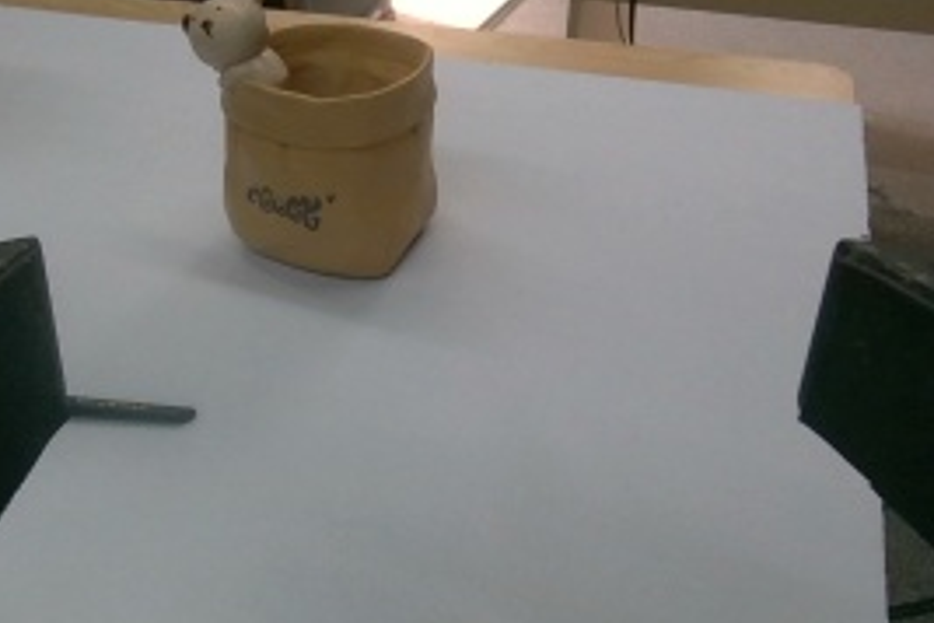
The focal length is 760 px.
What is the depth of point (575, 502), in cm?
21.1
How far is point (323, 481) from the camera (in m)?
0.223
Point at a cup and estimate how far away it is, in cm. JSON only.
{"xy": [330, 148], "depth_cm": 26.2}
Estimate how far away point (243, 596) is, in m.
0.196
